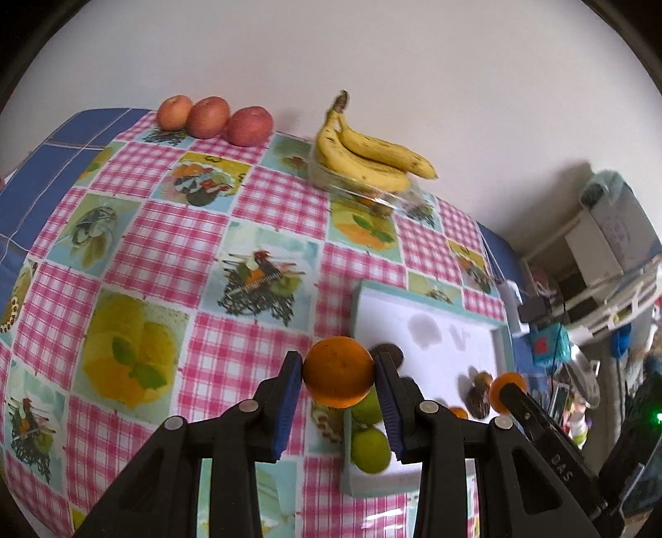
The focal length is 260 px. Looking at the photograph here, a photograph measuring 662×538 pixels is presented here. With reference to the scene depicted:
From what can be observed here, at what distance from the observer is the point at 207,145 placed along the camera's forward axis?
0.331 meters

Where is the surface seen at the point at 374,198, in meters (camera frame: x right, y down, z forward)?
(0.057, -0.135, 0.347)

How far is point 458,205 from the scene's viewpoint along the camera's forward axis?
534 millimetres

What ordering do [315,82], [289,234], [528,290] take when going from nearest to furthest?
1. [289,234]
2. [315,82]
3. [528,290]

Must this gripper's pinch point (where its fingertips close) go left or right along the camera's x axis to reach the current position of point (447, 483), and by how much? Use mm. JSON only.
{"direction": "right", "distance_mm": 25}

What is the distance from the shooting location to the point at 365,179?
1.081ft

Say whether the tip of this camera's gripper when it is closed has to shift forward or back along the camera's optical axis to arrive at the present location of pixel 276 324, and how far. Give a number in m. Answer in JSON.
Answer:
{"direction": "forward", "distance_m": 0.121}

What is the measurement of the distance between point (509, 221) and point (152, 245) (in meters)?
0.761

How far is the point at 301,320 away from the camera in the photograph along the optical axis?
0.265m

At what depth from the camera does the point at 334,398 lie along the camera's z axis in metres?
0.110

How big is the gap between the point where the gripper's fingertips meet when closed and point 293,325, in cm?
13.5

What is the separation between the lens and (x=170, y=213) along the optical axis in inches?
9.93

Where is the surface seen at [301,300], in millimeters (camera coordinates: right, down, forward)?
(-37, 10, 275)

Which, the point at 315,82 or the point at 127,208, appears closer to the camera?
the point at 127,208

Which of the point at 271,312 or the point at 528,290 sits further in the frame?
the point at 528,290

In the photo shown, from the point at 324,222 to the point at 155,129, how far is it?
14.69 inches

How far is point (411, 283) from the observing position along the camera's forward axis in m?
0.344

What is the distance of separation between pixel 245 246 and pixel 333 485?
27.3 cm

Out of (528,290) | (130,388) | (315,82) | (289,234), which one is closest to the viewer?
(130,388)

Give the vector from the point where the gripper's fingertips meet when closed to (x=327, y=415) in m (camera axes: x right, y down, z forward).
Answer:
(-0.007, 0.087, 0.098)

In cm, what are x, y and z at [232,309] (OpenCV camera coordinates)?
(-10.3, 1.8, 24.0)

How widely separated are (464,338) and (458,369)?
0.176 ft

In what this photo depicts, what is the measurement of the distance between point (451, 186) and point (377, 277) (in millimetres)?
344

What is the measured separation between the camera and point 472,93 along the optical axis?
0.307 meters

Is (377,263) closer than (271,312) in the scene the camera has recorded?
No

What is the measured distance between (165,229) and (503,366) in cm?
52.8

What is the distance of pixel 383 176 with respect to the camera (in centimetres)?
34.0
